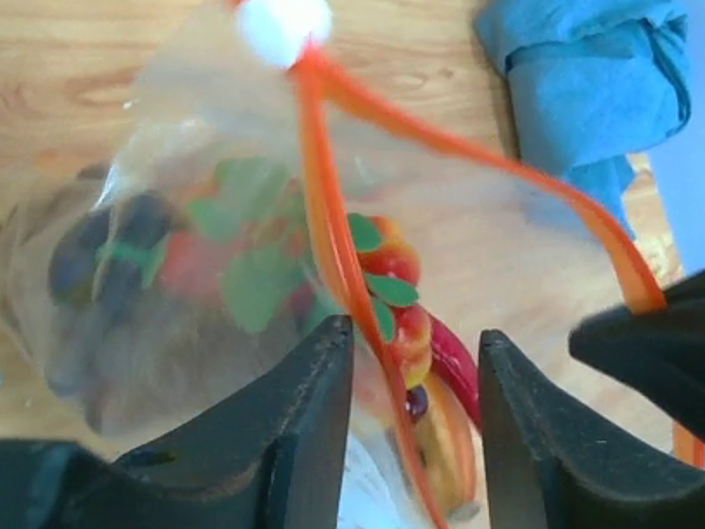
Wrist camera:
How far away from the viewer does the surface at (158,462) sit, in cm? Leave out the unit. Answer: 7.6
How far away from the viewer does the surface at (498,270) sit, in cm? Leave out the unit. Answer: 51.8
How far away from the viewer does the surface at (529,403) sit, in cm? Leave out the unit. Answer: 9.7
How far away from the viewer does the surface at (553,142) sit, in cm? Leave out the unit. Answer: 52.2
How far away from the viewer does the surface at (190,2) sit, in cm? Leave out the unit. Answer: 41.8
